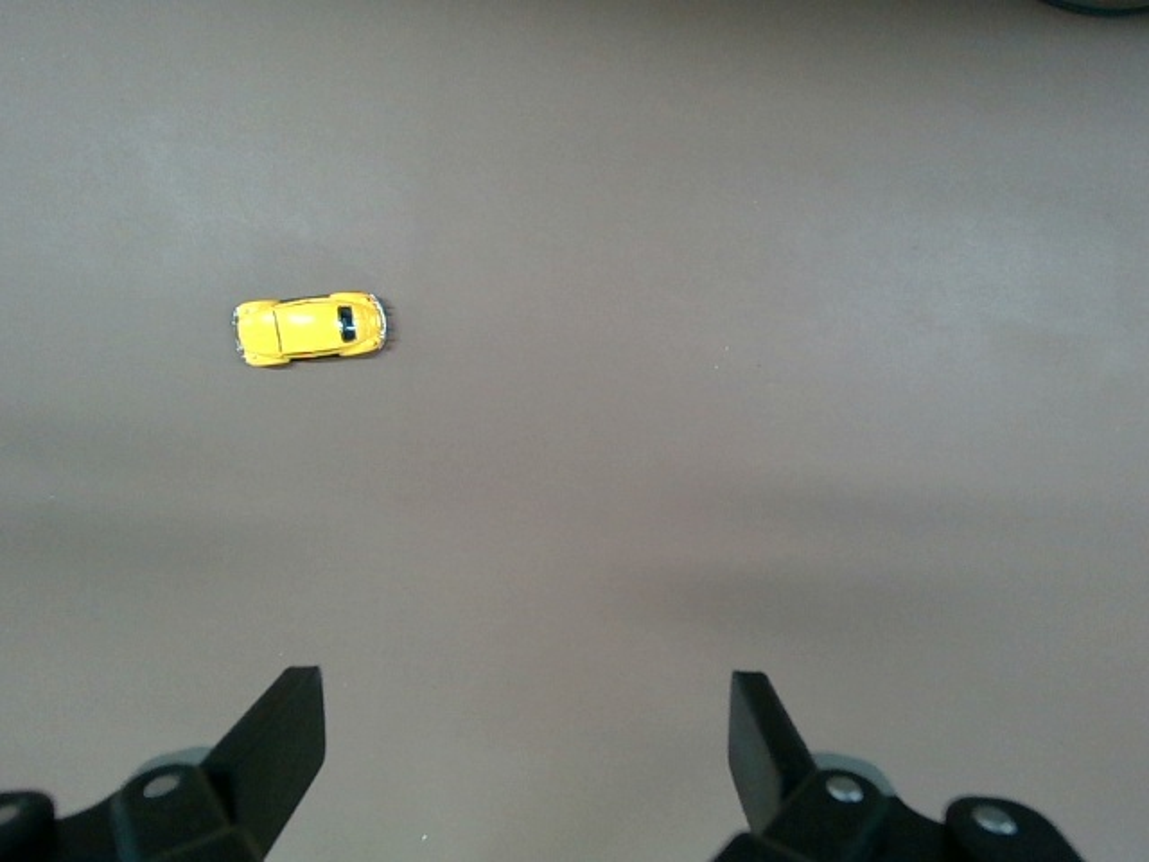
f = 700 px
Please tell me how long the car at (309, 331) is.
Around 107 millimetres long.
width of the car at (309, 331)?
My estimate is 41 millimetres.
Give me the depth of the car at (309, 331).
It's roughly 487 millimetres from the lens.
